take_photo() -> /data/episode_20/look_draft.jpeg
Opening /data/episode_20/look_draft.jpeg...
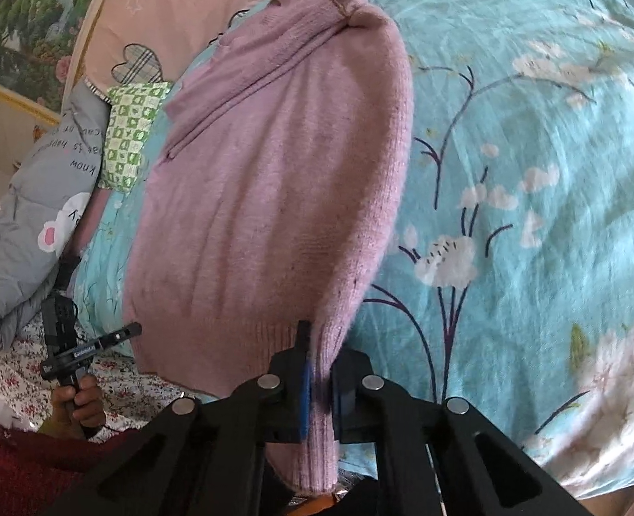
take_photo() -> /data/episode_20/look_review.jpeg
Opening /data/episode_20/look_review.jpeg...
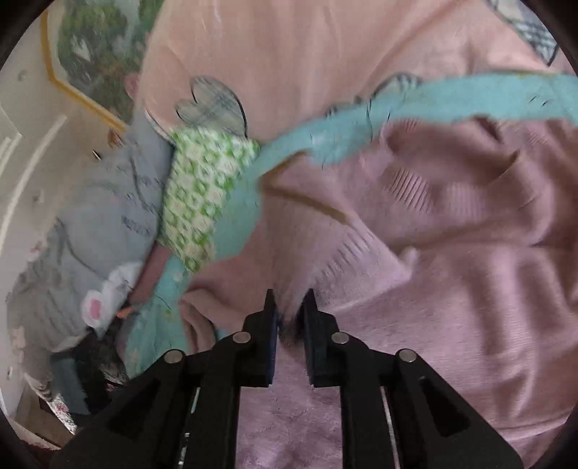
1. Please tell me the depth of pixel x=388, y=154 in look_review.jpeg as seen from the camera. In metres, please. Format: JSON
{"answer_m": 0.200}
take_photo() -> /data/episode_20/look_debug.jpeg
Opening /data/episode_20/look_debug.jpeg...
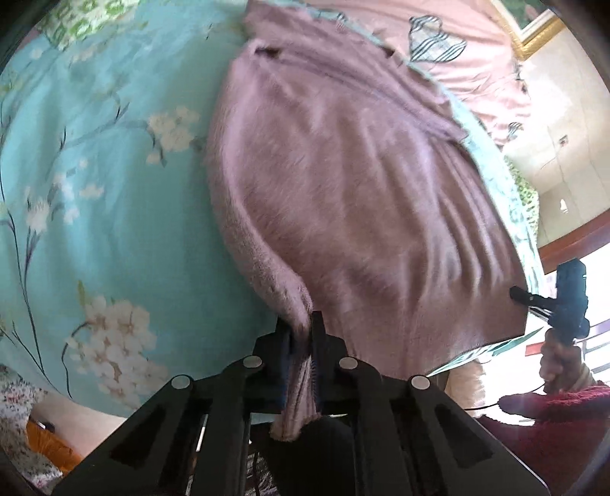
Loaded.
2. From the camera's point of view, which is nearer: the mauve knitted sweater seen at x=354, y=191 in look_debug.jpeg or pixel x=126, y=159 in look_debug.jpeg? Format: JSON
{"answer": "pixel x=126, y=159 in look_debug.jpeg"}
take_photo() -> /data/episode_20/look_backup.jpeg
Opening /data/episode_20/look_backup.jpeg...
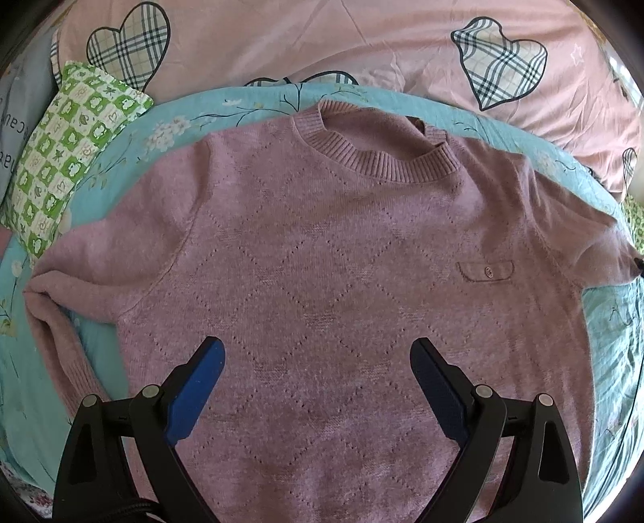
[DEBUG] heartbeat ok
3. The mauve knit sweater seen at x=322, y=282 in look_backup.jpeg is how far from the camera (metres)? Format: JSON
{"answer_m": 0.190}
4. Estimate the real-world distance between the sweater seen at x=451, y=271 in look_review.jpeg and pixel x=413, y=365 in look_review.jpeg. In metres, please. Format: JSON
{"answer_m": 0.113}
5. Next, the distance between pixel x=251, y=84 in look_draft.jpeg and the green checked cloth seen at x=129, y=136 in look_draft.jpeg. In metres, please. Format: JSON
{"answer_m": 0.584}
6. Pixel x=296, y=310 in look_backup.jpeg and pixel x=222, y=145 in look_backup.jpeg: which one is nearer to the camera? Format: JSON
{"answer": "pixel x=296, y=310 in look_backup.jpeg"}
